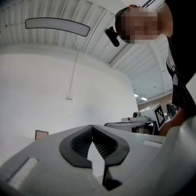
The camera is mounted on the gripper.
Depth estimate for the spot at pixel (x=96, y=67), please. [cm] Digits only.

132

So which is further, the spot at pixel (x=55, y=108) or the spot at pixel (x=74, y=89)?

spot at pixel (x=74, y=89)

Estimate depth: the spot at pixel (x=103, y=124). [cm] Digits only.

91

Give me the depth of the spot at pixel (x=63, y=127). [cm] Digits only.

59

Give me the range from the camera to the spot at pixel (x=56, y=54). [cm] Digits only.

85

